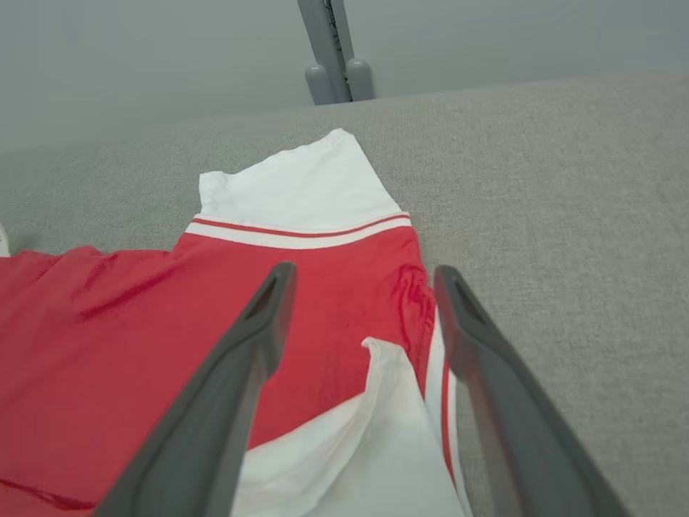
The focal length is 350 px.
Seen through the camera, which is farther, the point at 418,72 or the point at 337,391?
the point at 418,72

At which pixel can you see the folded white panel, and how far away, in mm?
(371, 446), 169 mm

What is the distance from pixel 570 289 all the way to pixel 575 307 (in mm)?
11

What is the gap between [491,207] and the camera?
9.05 inches

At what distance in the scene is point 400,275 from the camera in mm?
212

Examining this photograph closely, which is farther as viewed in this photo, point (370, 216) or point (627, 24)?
point (627, 24)

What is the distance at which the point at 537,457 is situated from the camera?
5.6cm

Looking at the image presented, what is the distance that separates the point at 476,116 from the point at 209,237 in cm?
23.3

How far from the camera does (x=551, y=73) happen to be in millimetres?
525

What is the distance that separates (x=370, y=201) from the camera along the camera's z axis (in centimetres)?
25.1

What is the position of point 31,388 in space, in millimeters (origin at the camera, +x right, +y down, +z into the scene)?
(-204, 84, 234)

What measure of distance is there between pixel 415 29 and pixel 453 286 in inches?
21.37

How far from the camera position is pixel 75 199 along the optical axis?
0.339m

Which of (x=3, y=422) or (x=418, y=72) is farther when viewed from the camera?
(x=418, y=72)

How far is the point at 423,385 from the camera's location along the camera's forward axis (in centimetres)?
18.1

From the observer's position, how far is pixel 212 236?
0.260 meters

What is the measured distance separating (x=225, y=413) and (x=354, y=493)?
13.0 centimetres

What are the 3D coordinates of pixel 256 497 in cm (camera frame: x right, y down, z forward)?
(-4.1, 11.0, 16.3)
